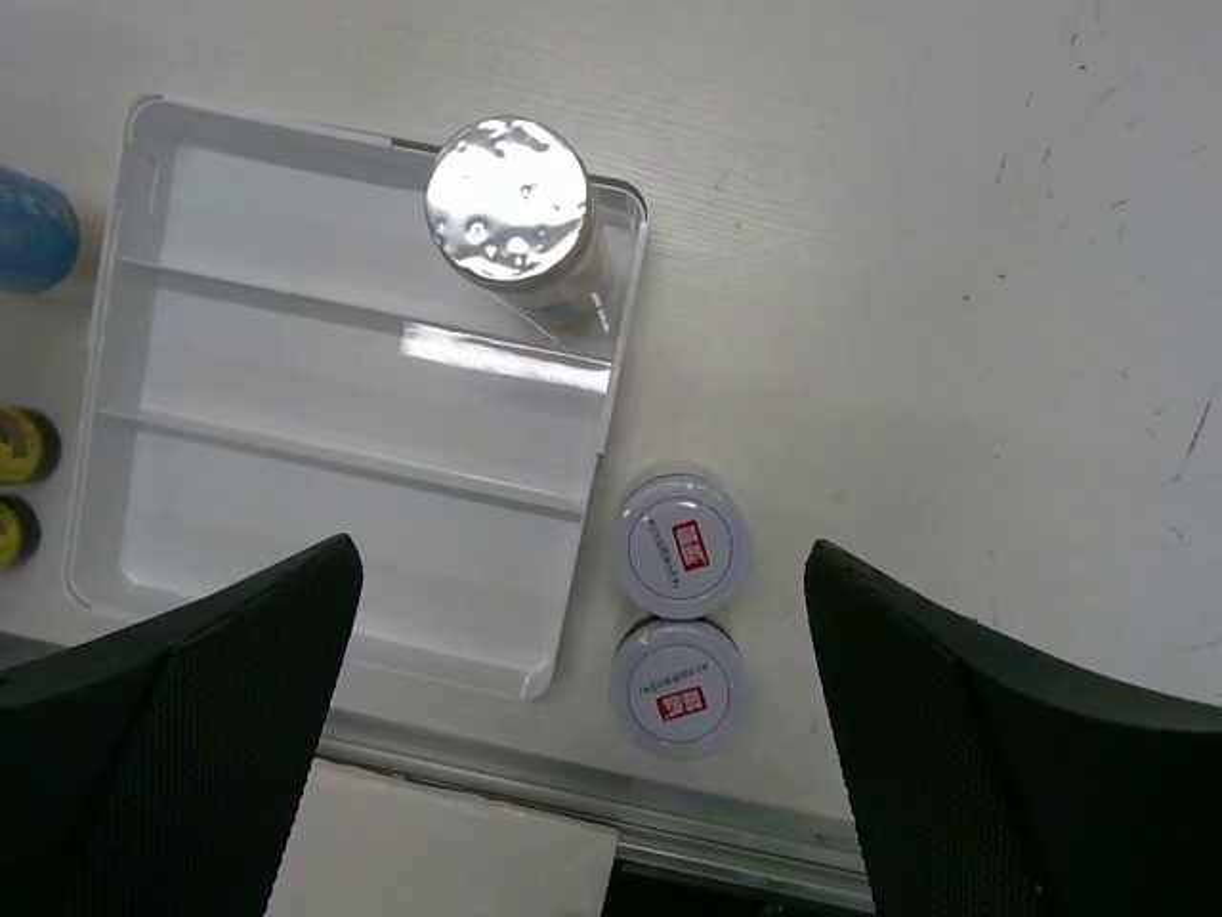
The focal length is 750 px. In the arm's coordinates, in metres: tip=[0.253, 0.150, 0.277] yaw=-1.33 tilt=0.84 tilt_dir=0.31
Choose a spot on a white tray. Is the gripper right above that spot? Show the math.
White tray: pixel (302, 383)
Going straight down, the gripper lands at: (633, 477)
Offset right in the image ≈ -0.185 m
Offset up in the image ≈ 0.051 m
Image right, in the arm's axes = (cos(yaw), sin(yaw)) = (cos(-1.33), sin(-1.33)) = (0.238, -0.971)
Image up, in the arm's axes = (-sin(yaw), cos(yaw)) = (0.971, 0.238)
Move = offset right × image right + offset up × image up = -0.185 × (0.238, -0.971) + 0.051 × (0.971, 0.238) = (0.005, 0.192) m
Goal = tip + move = (0.253, 0.150) + (0.005, 0.192) = (0.258, 0.342) m
Distance to move = √(0.005² + 0.192²) = 0.192 m
Lined up (within 0.02 m)? 0.192 ≥ 0.02, so no
